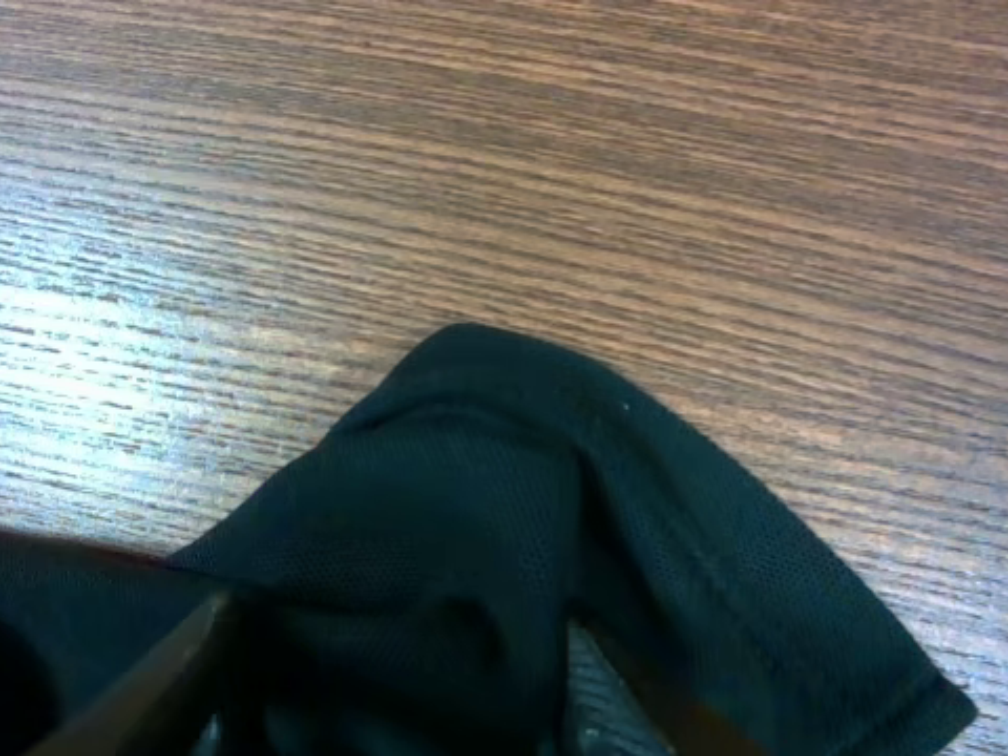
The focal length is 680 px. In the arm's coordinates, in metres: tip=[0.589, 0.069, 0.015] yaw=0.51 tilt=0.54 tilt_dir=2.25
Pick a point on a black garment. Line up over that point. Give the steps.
Black garment: at (509, 507)
Spot straight below the gripper: (412, 618)
Gap right in the picture ≈ 0.014 m
Gap up in the picture ≈ 0.015 m
Picture right, in the arm's axes = (cos(yaw), sin(yaw)) = (cos(0.51), sin(0.51)) = (0.873, 0.488)
Picture up, in the arm's axes = (-sin(yaw), cos(yaw)) = (-0.488, 0.873)
Move = gap right × picture right + gap up × picture up = 0.014 × (0.873, 0.488) + 0.015 × (-0.488, 0.873) = (0.005, 0.020) m
New position = tip + move = (0.589, 0.069) + (0.005, 0.020) = (0.594, 0.089) m
Length of the move = √(0.005² + 0.020²) = 0.021 m
Lined up to begin with (within 0.02 m)? 0.021 ≥ 0.02, so no
